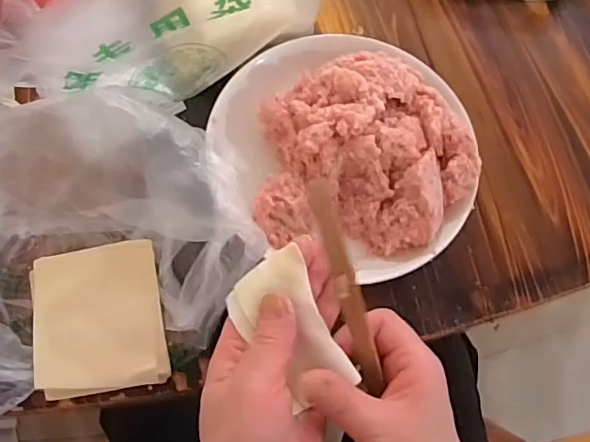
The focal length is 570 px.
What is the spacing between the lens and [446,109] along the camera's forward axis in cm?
38.8

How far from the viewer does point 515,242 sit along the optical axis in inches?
16.36

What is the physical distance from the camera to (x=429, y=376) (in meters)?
0.315

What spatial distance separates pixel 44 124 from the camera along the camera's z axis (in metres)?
0.391

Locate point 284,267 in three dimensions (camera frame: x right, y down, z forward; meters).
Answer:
(-0.006, 0.026, 0.314)

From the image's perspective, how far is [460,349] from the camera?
2.388 feet

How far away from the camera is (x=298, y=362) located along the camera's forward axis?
0.307 metres

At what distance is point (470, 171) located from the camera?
0.385 metres

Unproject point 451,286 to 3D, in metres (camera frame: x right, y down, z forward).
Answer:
(0.115, 0.048, 0.401)

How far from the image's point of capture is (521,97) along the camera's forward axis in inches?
18.16

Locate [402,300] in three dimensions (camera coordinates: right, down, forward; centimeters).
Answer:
(7.8, 5.8, 39.9)

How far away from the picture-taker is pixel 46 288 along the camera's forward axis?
36.9 cm
